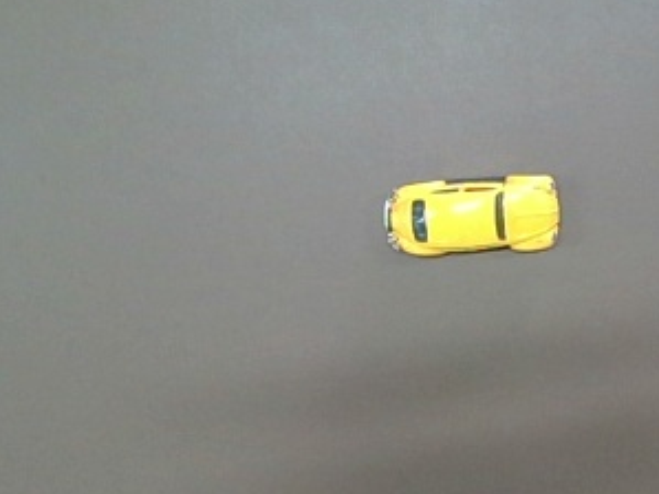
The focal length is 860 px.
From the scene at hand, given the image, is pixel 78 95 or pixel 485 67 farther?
pixel 78 95

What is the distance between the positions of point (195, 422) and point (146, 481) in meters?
0.055

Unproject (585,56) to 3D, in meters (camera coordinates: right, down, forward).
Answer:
(0.160, -0.120, 0.525)

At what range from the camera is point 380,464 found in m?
0.576

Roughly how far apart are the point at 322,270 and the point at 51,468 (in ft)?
0.767

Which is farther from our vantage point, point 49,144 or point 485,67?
point 49,144

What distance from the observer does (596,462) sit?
0.550 m

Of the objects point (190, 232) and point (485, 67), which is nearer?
point (485, 67)

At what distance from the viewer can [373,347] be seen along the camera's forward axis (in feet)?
1.866

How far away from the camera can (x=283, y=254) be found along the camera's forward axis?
572 millimetres

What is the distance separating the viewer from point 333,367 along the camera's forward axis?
1.886 ft

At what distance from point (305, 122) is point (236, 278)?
0.366 ft

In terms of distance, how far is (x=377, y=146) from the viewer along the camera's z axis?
0.554m

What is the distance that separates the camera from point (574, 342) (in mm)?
545

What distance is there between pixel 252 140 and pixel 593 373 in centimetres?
27.0

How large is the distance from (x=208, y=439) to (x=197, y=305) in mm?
92

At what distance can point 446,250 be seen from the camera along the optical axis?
0.535 meters

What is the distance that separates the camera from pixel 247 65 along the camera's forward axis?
563 mm

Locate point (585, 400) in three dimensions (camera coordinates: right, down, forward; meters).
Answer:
(0.170, 0.102, 0.548)

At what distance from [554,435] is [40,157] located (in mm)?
381

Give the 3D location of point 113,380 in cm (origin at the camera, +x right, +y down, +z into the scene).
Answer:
(-14.2, 9.0, 60.1)
